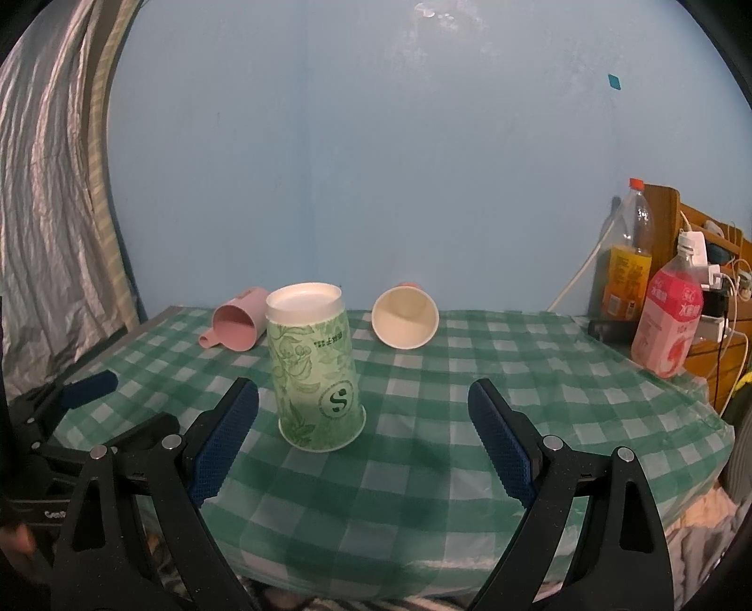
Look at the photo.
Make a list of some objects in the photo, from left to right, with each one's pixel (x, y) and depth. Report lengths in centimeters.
1. pink mug: [237, 324], 43.4 cm
2. green paper cup: [320, 409], 21.6 cm
3. white paper cup: [404, 317], 44.2 cm

